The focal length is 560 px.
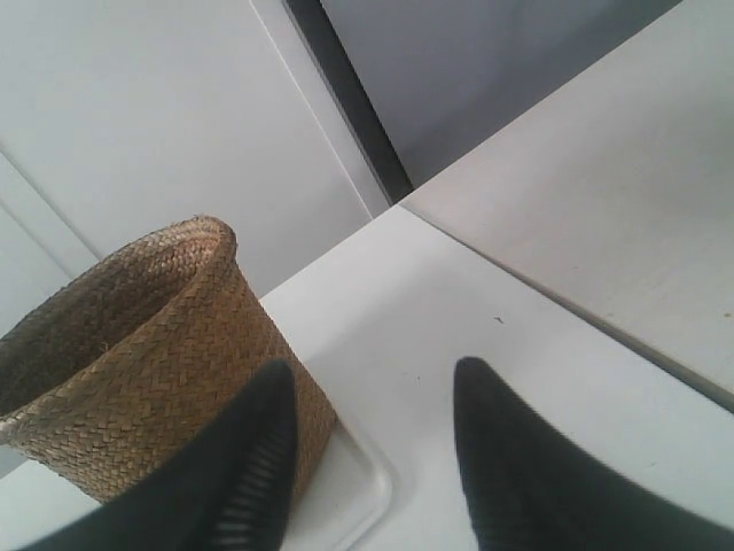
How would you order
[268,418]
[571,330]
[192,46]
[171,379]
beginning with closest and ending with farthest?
[268,418], [171,379], [571,330], [192,46]

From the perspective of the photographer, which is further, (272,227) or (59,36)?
(272,227)

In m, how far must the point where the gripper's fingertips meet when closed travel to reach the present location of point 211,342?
0.350

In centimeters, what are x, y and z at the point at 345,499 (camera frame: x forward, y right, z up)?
(52.9, -1.8, -23.1)

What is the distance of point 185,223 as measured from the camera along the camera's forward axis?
0.589 metres

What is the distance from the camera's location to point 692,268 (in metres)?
0.553

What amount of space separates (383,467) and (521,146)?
575mm

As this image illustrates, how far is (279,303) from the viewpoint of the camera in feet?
2.876

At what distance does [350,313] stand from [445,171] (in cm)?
33.7

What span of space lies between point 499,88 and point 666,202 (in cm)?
70.5

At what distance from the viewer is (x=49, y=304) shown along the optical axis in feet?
1.874

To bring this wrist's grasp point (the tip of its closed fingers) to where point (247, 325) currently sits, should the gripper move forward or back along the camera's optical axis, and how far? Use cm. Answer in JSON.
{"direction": "forward", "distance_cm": 36.7}

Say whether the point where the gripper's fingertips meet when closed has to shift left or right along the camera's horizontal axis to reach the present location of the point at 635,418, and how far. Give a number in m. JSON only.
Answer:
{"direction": "right", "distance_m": 0.216}

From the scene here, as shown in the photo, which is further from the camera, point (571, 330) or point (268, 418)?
point (571, 330)

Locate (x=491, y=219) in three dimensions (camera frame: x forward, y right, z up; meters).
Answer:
(0.783, 0.175, 0.044)

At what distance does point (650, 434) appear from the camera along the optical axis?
44.2 centimetres

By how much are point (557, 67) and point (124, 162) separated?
0.948 meters

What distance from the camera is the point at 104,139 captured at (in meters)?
1.064

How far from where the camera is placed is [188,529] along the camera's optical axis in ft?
0.209

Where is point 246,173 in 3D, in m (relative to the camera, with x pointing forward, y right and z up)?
(1.204, -0.254, 0.166)

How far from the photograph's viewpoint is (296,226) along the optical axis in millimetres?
1302

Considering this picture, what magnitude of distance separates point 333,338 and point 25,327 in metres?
0.343

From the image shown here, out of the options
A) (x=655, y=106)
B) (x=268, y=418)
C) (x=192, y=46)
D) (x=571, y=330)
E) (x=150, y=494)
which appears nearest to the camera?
(x=150, y=494)

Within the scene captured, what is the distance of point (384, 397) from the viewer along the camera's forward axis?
1.997ft

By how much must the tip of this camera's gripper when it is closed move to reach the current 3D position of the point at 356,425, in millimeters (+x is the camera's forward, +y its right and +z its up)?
(476, -11, -149)

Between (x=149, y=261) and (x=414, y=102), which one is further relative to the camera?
(x=414, y=102)

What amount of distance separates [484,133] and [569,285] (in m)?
0.777
